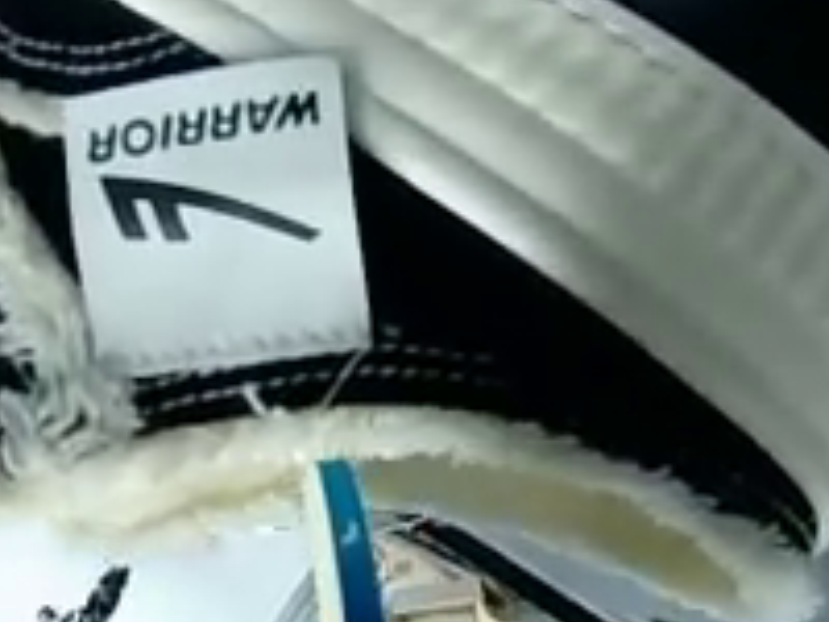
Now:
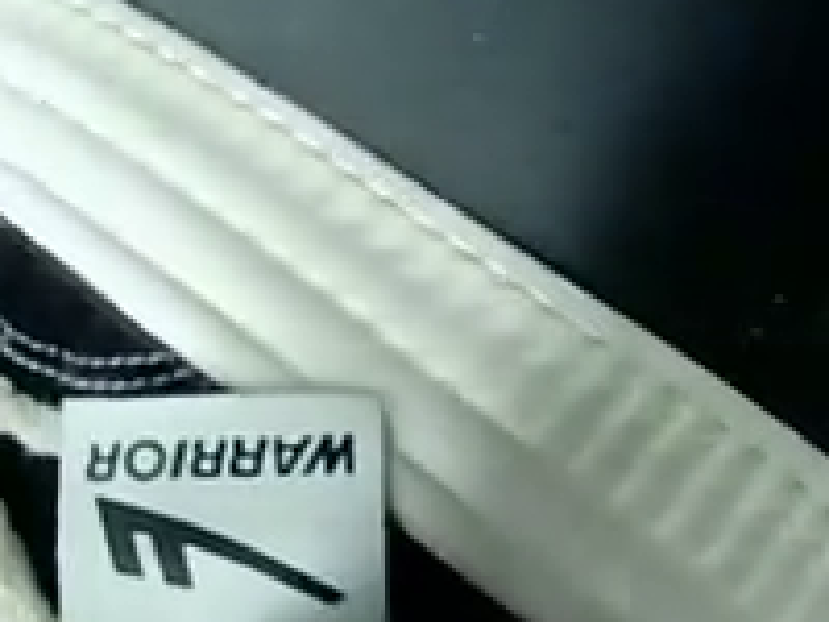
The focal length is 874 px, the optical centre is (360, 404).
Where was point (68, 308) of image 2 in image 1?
[67, 9]
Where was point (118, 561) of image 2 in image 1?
[124, 228]
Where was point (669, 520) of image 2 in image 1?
[619, 146]
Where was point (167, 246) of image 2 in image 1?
out of view
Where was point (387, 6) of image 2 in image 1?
out of view
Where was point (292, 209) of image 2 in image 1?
out of view
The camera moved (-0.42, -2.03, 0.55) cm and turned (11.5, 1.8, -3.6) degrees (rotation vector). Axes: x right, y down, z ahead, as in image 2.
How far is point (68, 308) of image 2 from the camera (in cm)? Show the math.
Same point in image 1: (67, 9)
Lens distortion: too large to triangulate
Depth by eye ≈ 10.5 cm
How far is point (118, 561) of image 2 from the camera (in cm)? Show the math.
Same point in image 1: (124, 228)
Lens distortion: too large to triangulate
Depth by eye ≈ 8.8 cm
